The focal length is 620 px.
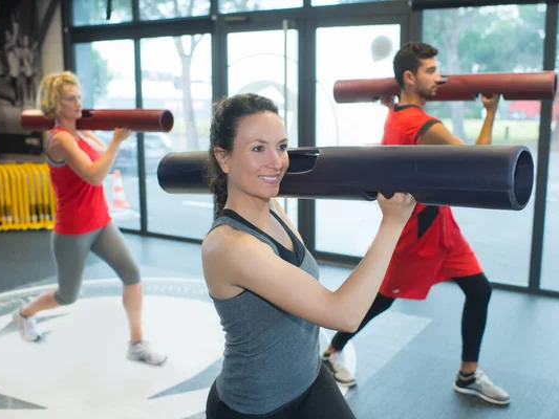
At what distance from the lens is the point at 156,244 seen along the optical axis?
6.03 meters

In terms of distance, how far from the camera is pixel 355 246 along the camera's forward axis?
5274 mm

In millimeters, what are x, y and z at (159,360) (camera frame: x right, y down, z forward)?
(-614, 778, 3209)

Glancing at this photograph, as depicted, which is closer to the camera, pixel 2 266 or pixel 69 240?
pixel 69 240

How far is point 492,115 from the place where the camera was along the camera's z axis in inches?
108

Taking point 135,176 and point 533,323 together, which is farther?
point 135,176

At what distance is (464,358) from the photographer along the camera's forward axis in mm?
2849

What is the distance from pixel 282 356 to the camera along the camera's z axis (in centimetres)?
149

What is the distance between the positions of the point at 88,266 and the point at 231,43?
228 cm

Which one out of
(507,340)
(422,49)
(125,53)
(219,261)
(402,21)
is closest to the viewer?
(219,261)

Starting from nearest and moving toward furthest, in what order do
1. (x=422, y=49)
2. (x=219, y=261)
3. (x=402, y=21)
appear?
(x=219, y=261), (x=422, y=49), (x=402, y=21)

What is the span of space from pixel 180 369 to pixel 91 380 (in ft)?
1.42

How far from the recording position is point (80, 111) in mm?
3103

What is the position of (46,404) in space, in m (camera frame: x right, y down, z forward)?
(-1.05, 0.88, 2.81)

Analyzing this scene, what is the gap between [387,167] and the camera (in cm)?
129

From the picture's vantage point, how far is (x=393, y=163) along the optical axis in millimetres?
1283

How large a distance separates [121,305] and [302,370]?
2813 millimetres

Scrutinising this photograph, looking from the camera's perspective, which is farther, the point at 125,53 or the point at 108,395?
the point at 125,53

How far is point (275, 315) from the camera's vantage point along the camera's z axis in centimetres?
144

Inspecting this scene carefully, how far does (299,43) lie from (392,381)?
303 cm

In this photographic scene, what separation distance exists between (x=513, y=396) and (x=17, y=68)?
6.15 meters

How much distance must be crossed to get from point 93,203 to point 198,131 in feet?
10.1

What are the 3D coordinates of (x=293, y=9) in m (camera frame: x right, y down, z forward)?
(0.11, -1.62, 5.04)
